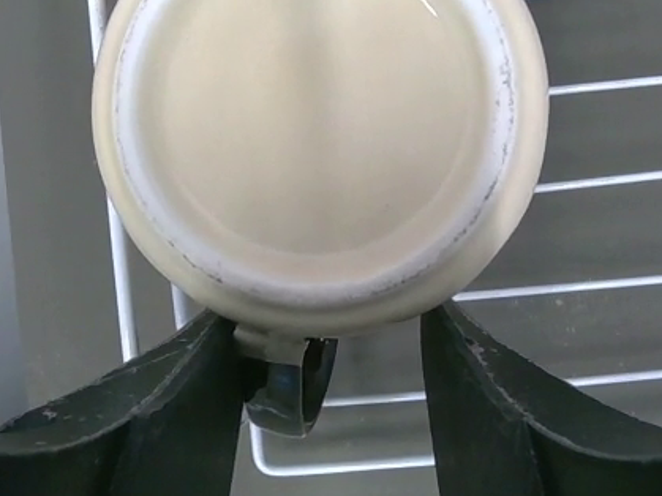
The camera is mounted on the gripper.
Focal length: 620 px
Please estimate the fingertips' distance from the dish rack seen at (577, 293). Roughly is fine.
Distance is 10cm.
